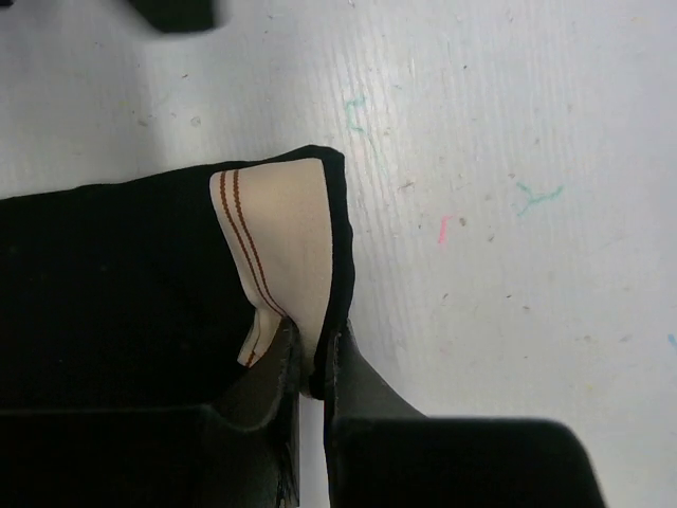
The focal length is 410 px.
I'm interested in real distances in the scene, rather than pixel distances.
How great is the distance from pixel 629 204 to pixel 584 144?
0.038 metres

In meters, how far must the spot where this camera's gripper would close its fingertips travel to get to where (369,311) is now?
0.029

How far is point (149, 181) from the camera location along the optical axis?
14.7 centimetres

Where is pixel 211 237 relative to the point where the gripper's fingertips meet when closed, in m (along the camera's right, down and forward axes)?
(-0.041, -0.032, 0.003)

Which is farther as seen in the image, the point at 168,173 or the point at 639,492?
the point at 639,492

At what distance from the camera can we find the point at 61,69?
145 mm

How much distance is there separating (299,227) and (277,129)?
0.059 meters

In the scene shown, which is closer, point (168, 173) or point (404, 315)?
point (168, 173)

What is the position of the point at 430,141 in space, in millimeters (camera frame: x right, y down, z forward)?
(36, -49, 175)

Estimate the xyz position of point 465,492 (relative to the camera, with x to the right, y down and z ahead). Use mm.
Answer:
(9, 17, 30)

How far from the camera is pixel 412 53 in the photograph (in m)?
0.172

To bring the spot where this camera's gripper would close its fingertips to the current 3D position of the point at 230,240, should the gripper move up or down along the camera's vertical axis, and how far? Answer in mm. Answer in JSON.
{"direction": "up", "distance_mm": 30}

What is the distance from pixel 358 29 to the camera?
16.7 cm

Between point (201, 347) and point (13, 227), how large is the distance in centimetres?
7.5

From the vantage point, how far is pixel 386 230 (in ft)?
0.563

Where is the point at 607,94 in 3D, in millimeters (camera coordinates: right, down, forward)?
(125, -77, 194)

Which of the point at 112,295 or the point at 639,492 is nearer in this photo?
the point at 112,295

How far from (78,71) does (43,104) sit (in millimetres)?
17

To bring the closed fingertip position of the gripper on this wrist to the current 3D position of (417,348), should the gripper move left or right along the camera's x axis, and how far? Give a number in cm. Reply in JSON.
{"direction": "right", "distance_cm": 3.9}

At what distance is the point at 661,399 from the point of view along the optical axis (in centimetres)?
20.5

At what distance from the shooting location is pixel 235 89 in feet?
0.517

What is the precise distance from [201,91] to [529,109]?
0.462 ft

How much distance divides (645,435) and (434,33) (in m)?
0.217

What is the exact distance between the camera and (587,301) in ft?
0.636

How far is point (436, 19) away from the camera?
0.174 m
